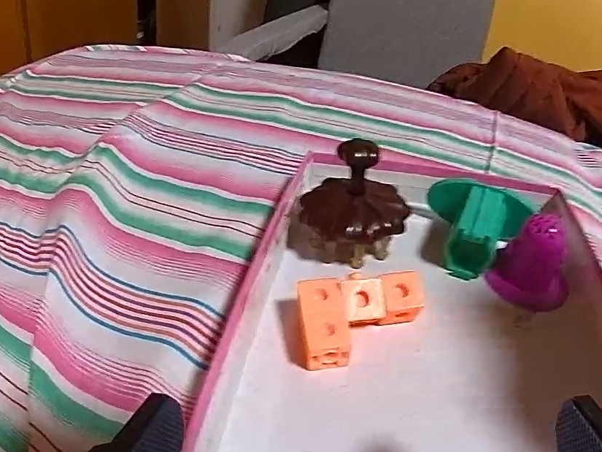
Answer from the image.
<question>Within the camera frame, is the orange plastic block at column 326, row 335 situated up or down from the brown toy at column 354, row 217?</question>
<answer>down</answer>
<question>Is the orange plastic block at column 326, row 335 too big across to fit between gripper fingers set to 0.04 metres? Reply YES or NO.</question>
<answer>NO</answer>
